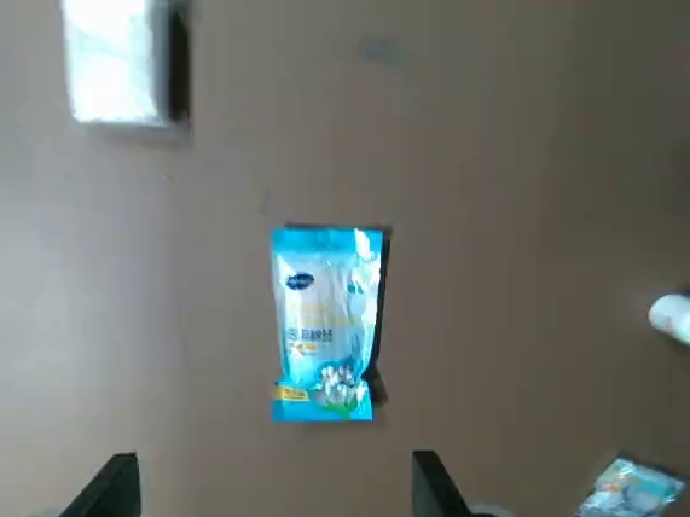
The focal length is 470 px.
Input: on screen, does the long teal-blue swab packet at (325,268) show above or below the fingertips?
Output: above
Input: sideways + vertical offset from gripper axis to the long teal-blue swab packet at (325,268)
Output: right 2.5 cm, up 4.6 cm
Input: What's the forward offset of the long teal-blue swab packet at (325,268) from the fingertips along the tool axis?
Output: ~25.1 cm
